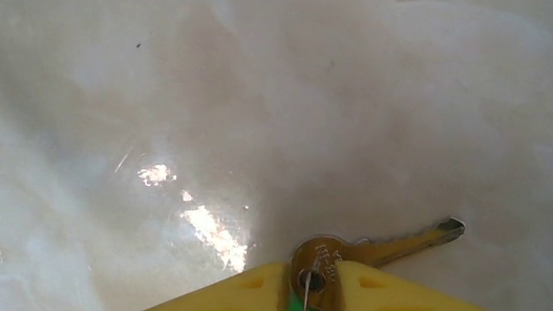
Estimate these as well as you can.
(1) Fingertips to the key at pixel (317, 254), what's the distance in m? Number only.
Solution: 0.006
